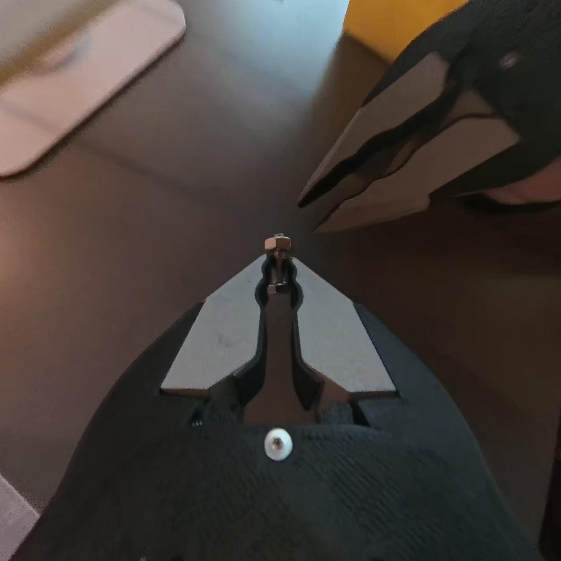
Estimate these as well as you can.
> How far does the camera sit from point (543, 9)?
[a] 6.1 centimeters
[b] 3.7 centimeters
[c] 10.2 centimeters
c
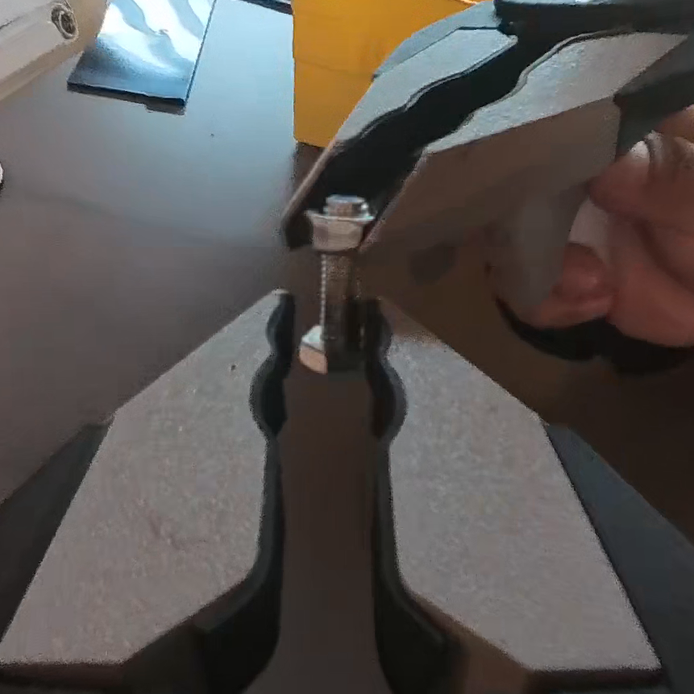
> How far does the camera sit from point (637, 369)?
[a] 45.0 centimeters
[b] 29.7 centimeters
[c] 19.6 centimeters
b
